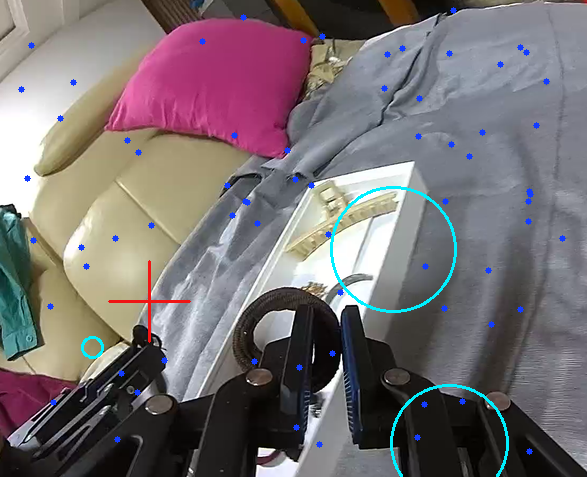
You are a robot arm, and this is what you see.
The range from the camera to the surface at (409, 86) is 487 mm.
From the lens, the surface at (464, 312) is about 204 mm away.
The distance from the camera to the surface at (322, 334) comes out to 116 mm.
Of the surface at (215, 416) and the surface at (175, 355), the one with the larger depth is the surface at (175, 355).
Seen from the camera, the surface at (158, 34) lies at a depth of 3497 mm.
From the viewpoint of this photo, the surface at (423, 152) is 360 mm away.
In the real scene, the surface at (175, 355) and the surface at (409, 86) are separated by 564 mm, point to point.
